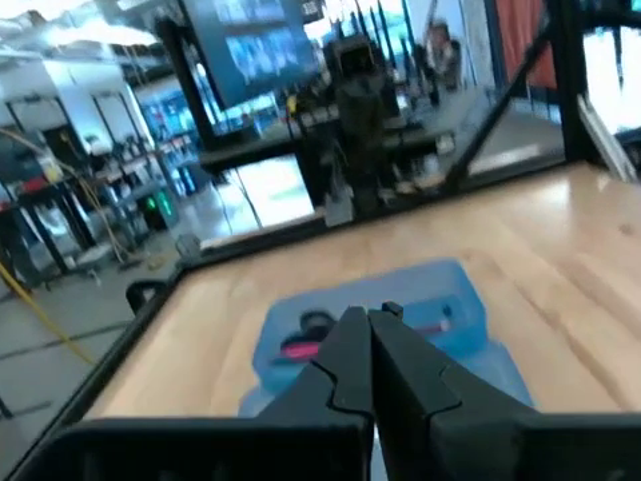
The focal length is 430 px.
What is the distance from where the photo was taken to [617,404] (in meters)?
0.296

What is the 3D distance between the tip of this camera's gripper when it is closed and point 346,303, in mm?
396

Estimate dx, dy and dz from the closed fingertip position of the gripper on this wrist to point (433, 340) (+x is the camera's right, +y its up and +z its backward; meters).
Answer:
(0.087, -0.066, -0.263)

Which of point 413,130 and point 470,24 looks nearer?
point 413,130

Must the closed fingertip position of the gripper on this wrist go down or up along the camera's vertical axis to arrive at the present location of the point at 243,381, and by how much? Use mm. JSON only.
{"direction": "down", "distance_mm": 131}

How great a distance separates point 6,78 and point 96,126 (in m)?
0.937

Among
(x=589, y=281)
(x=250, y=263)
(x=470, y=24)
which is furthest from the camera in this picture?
(x=470, y=24)

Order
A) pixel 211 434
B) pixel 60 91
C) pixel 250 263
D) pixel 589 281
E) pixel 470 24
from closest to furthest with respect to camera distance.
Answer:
pixel 211 434 < pixel 589 281 < pixel 250 263 < pixel 470 24 < pixel 60 91

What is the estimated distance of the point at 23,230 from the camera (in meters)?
4.063

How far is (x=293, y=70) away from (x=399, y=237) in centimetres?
107.3

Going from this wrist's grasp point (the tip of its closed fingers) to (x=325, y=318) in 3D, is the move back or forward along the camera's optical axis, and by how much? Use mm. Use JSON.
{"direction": "forward", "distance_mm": 382}

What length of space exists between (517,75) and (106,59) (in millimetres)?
5182

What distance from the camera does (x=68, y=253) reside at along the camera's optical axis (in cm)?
429.1

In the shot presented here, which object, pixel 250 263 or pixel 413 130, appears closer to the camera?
pixel 250 263

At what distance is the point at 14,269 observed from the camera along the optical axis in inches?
159.06

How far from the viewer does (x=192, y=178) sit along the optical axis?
5.031m

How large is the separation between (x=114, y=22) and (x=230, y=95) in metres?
4.456

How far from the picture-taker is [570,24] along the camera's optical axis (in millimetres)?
649

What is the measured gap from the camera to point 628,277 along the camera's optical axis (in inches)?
16.34

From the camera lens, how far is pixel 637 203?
54.0 centimetres

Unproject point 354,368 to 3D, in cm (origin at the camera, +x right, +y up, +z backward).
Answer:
(0.6, -2.1, -7.2)

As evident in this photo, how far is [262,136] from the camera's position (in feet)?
4.275

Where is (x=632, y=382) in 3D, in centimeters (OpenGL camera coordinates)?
(22.5, -10.3, -30.8)

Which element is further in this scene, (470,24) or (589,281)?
(470,24)

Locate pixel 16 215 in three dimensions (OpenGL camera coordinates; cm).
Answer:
(-285.5, 23.2, -403.6)

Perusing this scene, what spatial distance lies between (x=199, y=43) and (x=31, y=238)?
3.894 meters

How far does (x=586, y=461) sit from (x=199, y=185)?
5.332 metres
